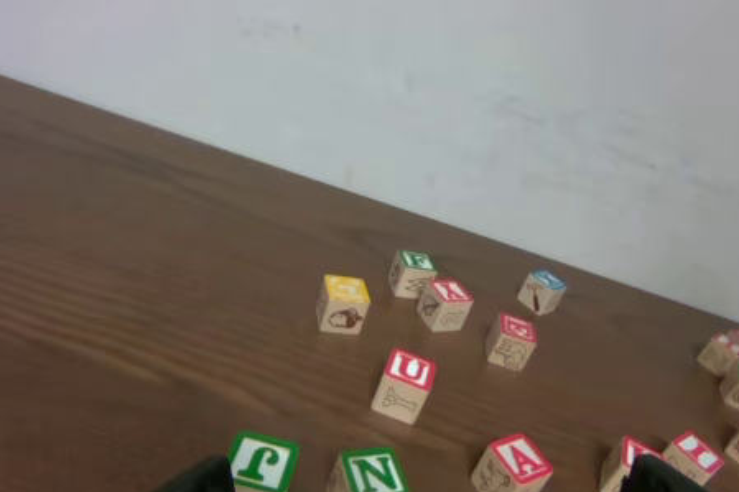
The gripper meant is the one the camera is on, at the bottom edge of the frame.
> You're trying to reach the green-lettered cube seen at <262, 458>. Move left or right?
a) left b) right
a) left
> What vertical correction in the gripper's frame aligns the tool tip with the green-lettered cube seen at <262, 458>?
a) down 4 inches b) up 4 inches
a) down 4 inches
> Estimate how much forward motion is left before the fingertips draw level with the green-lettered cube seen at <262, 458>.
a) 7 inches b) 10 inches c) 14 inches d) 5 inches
d) 5 inches
